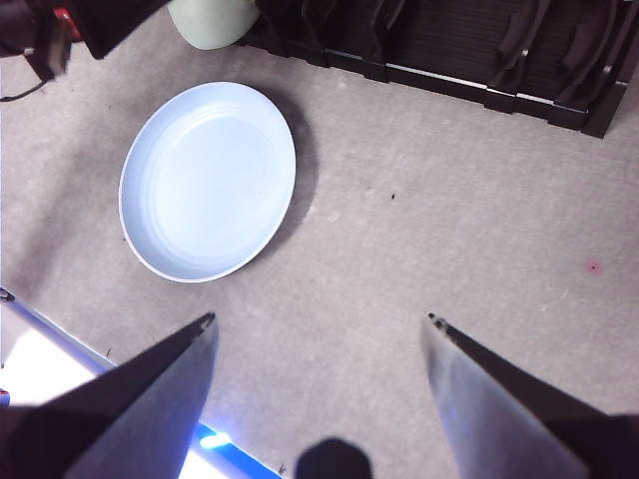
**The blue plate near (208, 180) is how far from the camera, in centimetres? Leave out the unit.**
46.2

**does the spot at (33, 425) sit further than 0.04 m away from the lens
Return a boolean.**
true

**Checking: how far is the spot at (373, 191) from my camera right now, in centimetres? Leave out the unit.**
39.9

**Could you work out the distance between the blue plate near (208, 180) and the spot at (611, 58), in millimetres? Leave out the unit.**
353

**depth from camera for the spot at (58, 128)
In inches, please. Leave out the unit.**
21.9

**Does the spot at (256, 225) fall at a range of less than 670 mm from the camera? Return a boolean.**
true

